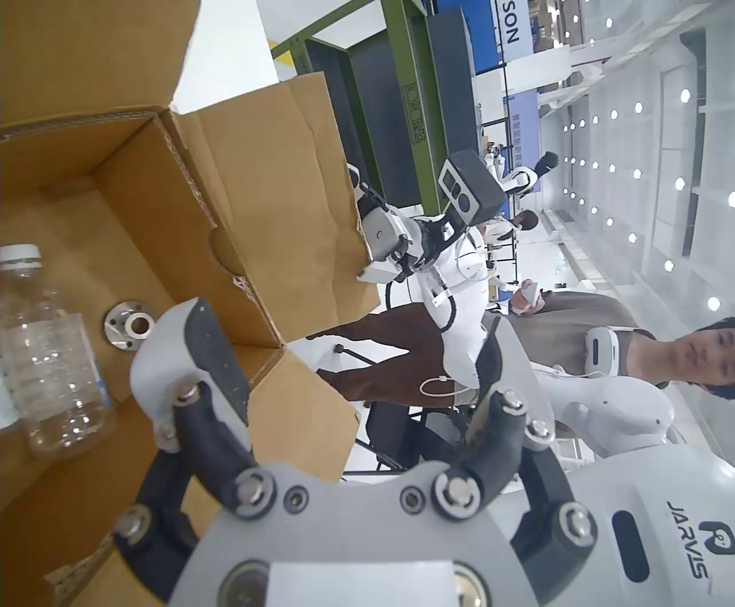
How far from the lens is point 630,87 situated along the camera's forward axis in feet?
14.218

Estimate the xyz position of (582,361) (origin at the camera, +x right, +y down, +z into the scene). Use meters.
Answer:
(0.702, 0.171, 0.827)

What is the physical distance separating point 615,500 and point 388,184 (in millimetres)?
1311

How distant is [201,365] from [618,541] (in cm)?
41.1

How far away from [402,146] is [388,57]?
1.089ft

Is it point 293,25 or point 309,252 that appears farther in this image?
point 293,25

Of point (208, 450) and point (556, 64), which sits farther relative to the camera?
point (556, 64)

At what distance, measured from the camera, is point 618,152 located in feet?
16.334

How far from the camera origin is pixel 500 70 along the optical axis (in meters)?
4.213

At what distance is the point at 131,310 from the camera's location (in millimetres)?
252

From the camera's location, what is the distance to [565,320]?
0.893 meters

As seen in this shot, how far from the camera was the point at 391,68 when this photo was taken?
1060mm

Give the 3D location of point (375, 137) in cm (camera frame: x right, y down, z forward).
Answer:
(8.1, -75.9, 121.4)

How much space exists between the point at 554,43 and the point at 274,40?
5.992 meters

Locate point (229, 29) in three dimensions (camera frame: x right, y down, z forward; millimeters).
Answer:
(-212, -456, 417)

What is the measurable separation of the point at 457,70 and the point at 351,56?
17.58 inches

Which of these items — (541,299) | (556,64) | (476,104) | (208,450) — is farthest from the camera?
(556,64)

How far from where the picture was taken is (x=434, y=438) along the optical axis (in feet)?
5.037

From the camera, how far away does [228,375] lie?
0.098 metres

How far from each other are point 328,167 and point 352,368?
64.43 inches

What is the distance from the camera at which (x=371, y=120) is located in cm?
118.1

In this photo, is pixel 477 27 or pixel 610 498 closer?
pixel 610 498

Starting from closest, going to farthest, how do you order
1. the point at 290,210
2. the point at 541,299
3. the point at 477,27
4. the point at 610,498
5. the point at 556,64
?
the point at 290,210 → the point at 610,498 → the point at 541,299 → the point at 477,27 → the point at 556,64
